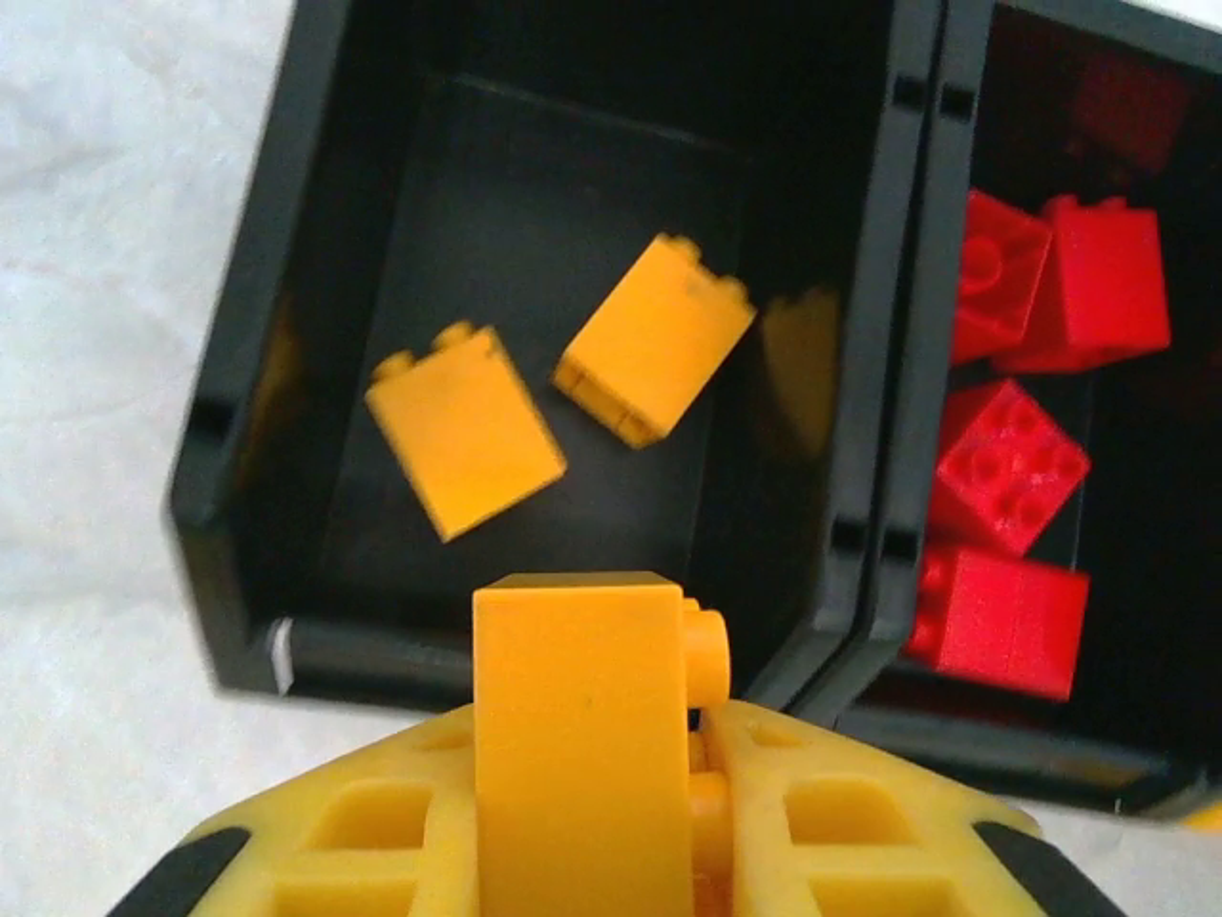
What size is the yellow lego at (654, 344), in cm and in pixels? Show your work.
Actual span ≈ 4.7 cm
Opposite edges: (597, 417), (711, 273)
Apparent span = √((711 − 597)² + (417 − 273)²) = 184 px
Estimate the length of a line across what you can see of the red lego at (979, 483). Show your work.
Actual span ≈ 3.9 cm
Opposite edges: (941, 533), (1040, 407)
Apparent span = √((1040 − 941)² + (533 − 407)²) = 160 px
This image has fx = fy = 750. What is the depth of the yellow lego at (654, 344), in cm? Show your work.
Distance = focal length × actual span ÷ apparent span = 750 × 4.7 ÷ 184 = 19.2 cm
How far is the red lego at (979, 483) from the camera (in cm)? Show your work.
Distance = focal length × actual span ÷ apparent span = 750 × 3.9 ÷ 160 = 18.3 cm
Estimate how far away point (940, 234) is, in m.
0.144
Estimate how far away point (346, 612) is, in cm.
19.2
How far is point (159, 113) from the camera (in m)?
0.199
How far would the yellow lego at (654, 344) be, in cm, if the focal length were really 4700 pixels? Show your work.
Distance = focal length × actual span ÷ apparent span = 4700 × 4.7 ÷ 184 = 120.1 cm
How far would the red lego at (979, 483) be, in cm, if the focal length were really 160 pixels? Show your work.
Distance = focal length × actual span ÷ apparent span = 160 × 3.9 ÷ 160 = 3.9 cm
